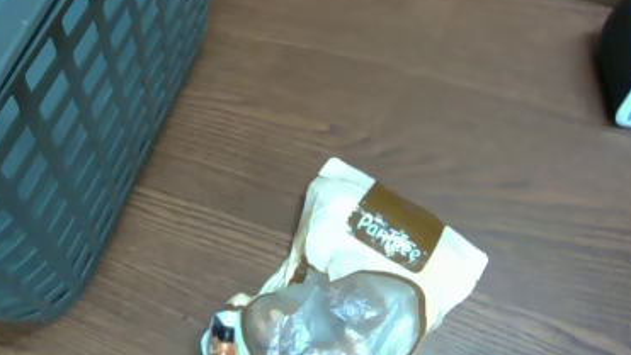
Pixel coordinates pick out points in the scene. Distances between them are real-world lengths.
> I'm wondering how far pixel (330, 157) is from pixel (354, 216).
Close to 8.3 centimeters.
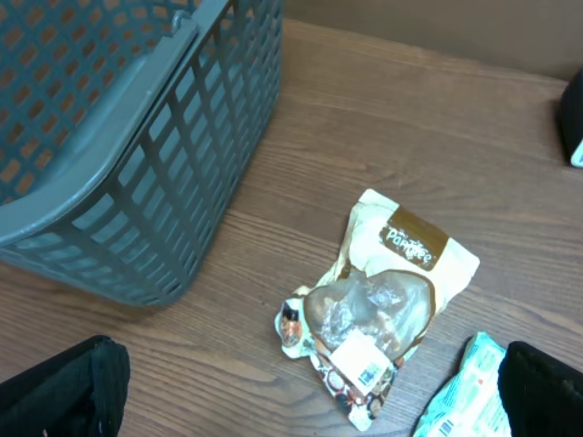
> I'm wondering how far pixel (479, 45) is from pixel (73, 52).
Close to 57.4 centimeters.
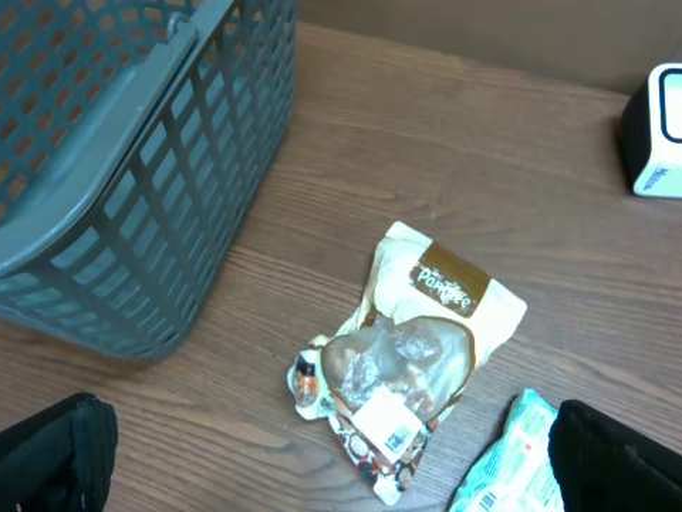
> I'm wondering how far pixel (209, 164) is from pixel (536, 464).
Close to 34.8 centimeters.
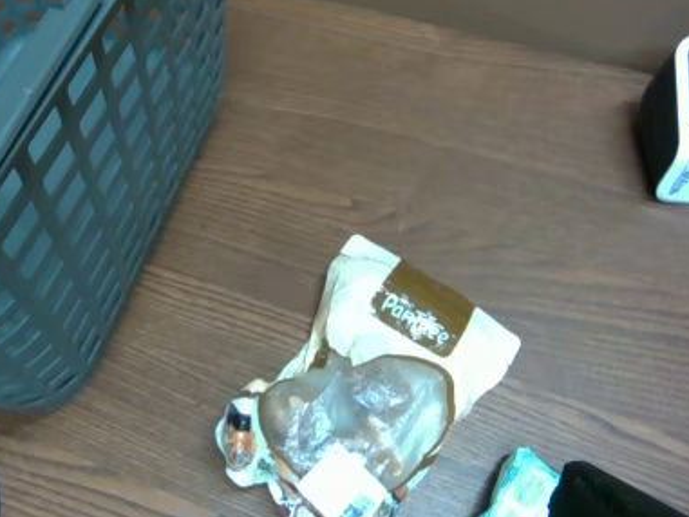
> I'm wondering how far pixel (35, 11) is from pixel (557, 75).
Close to 52.4 centimeters.
